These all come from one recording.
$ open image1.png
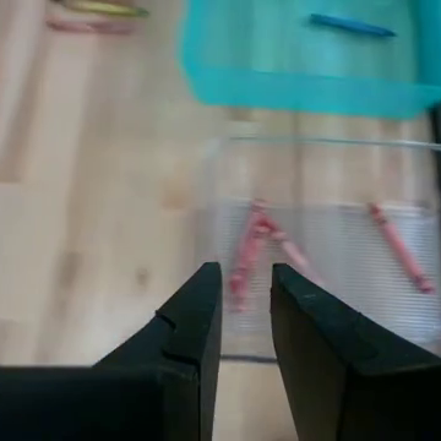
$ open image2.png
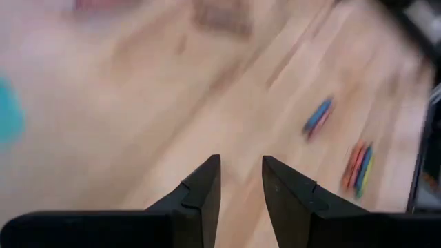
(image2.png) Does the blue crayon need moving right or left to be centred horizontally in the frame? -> left
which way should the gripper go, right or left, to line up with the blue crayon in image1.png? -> right
